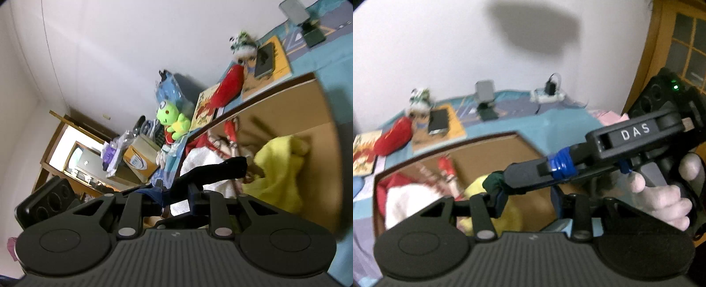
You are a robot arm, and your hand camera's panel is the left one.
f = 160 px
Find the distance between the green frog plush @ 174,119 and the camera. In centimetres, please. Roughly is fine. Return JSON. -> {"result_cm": 72}
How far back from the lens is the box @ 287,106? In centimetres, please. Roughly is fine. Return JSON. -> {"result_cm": 22}
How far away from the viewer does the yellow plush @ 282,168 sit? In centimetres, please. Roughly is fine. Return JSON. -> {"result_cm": 20}
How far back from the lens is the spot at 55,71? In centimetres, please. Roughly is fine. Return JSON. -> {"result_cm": 108}
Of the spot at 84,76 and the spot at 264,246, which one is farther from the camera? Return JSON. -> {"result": "spot at 84,76"}
